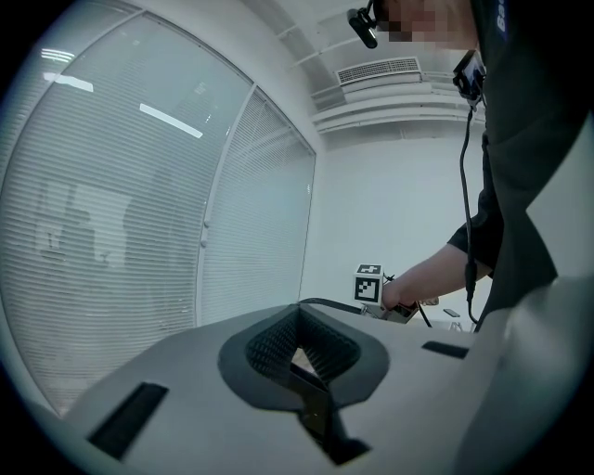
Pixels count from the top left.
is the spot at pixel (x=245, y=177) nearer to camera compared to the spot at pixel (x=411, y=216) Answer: yes
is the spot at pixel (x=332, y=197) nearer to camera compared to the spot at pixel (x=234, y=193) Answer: no
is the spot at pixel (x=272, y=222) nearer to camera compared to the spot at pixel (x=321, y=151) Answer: yes
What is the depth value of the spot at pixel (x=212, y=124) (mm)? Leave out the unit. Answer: 661
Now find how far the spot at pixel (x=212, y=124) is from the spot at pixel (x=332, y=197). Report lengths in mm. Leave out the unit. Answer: 1519
